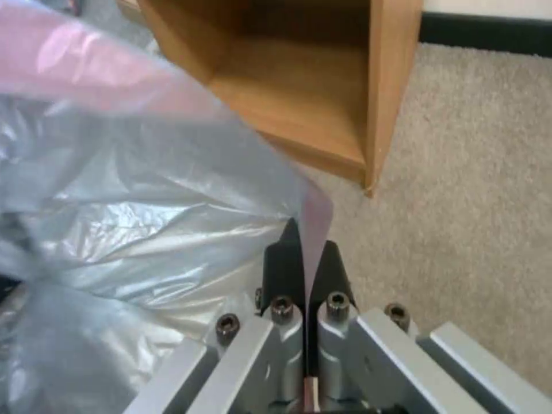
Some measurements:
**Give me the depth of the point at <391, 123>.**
From the lens, the point at <391, 123> is about 520 millimetres away.

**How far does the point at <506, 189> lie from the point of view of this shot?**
Seen from the camera, the point at <506, 189> lies at a depth of 453 millimetres.

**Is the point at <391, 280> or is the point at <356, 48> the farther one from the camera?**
In this photo, of the point at <391, 280> and the point at <356, 48>, the more distant one is the point at <356, 48>.

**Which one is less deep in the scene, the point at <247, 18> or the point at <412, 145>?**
Out of the point at <247, 18> and the point at <412, 145>, closest to the camera is the point at <412, 145>.

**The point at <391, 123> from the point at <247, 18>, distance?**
The distance from the point at <391, 123> to the point at <247, 18> is 402 millimetres.

